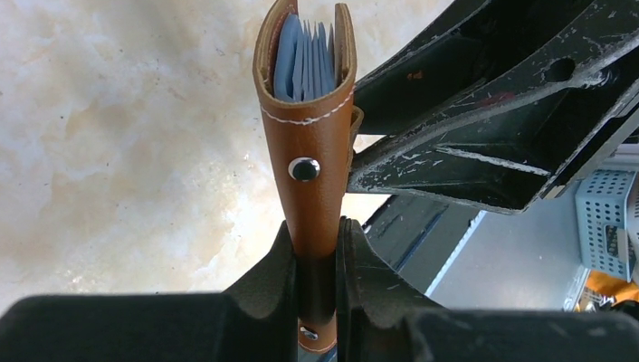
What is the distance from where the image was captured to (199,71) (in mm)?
230

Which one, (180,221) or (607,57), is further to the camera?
(180,221)

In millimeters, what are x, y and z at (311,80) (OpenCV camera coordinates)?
(-2, -23, 92)

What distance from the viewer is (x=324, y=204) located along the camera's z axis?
9.6 centimetres

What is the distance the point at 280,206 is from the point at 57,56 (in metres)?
0.15

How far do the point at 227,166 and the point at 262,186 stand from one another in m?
0.03

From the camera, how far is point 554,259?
703mm

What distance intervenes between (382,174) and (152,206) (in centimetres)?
13.8

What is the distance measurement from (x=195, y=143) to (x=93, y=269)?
0.282ft

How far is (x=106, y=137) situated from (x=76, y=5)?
0.207 ft

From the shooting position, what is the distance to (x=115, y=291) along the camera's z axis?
0.691 feet

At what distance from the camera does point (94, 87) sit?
19.4cm

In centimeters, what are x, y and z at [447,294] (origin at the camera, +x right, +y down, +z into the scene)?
(14.7, 13.0, 44.5)

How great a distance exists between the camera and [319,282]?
112 millimetres

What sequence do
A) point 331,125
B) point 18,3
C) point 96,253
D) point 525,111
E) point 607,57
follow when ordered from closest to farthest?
point 331,125
point 607,57
point 525,111
point 18,3
point 96,253

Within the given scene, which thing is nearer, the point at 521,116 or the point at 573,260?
the point at 521,116

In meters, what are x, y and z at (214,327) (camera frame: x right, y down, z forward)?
(-0.009, 0.012, 0.033)

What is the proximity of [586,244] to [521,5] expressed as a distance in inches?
32.07

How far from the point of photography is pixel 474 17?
15.5 cm

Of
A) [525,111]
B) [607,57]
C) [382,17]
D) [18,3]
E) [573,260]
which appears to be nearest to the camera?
[607,57]

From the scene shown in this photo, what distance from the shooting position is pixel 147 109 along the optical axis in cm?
21.2

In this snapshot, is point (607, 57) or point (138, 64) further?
point (138, 64)

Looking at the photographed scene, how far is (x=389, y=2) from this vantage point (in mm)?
340
